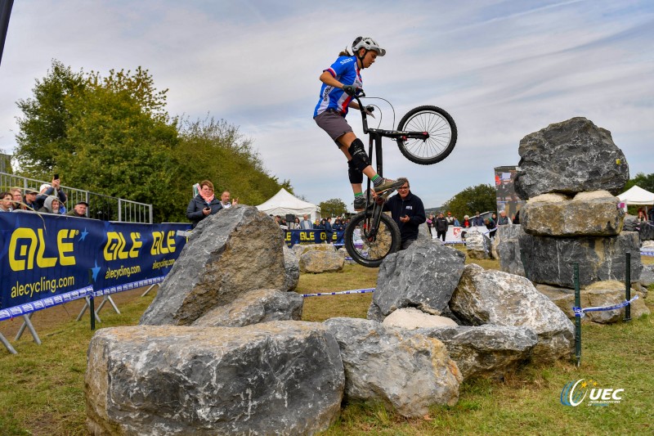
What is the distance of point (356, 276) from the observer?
1380 cm

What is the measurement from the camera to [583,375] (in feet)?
17.6

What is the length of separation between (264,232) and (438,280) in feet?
7.83

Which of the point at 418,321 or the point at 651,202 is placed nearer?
the point at 418,321

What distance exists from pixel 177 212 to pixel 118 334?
2138 centimetres

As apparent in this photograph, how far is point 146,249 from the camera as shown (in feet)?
36.1

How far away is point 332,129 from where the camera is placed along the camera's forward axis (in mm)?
6680

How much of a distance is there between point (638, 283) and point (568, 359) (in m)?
5.25

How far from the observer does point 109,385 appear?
379 centimetres

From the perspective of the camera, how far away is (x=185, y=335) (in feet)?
13.8

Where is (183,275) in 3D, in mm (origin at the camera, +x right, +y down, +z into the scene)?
(-1749, 697, 6590)

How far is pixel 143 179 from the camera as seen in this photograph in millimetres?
21234

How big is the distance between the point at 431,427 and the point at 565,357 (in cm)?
228

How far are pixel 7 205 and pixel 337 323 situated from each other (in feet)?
20.5

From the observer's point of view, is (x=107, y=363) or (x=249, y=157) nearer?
(x=107, y=363)

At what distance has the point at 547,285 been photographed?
914 centimetres

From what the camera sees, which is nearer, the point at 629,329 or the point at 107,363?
the point at 107,363

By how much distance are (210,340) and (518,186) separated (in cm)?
732

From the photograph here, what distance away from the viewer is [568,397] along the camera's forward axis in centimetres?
478

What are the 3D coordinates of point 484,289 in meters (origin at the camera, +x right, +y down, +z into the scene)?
(1.84, 0.84, 6.33)

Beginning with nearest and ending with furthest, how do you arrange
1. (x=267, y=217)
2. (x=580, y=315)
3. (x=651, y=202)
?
(x=580, y=315), (x=267, y=217), (x=651, y=202)

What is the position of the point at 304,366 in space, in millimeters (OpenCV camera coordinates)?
(-172, 1134, 4145)

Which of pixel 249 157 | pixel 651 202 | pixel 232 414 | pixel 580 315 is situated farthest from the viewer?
pixel 249 157
